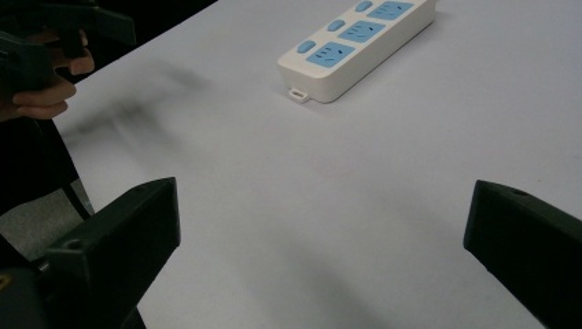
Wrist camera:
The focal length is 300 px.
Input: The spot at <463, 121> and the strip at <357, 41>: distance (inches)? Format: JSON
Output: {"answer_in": 4.5}
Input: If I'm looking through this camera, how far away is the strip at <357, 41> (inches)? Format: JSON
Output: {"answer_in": 10.4}
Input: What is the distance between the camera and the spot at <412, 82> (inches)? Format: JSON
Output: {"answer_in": 9.9}
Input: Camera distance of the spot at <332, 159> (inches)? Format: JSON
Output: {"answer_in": 8.9}
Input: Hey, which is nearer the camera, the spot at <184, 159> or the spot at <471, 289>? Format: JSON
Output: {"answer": "spot at <471, 289>"}
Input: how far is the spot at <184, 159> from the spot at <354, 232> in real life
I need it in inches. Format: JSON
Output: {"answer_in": 6.9}
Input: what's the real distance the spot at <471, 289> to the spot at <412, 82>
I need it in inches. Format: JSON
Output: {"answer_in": 6.7}
